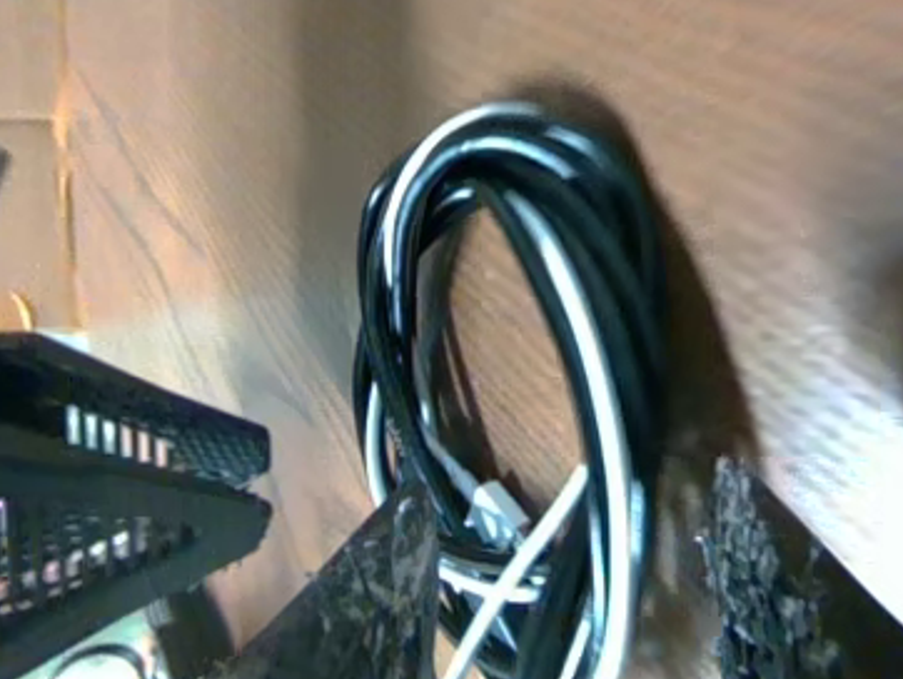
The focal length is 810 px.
**Question:** How far to go forward till I'm level with the coil at [612, 320]?
**Answer:** About 4.3 centimetres

**Question:** So if I just push forward from here, do I pass within 2.9 centimetres of the coil at [612, 320]? Return a boolean.
**Answer:** True

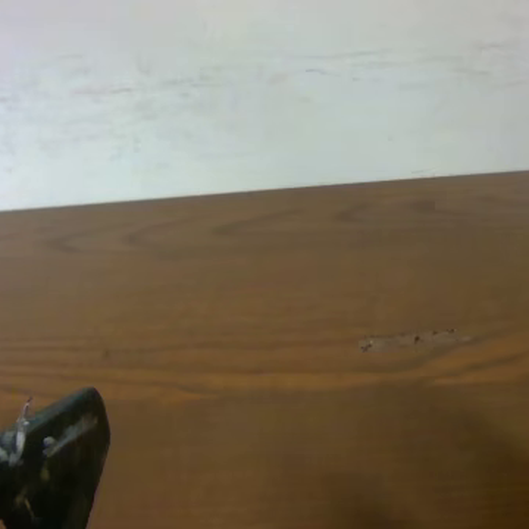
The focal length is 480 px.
**Question:** How far to go forward till I'm level with the small scuff at [413, 341]?
**Answer:** About 22.3 centimetres

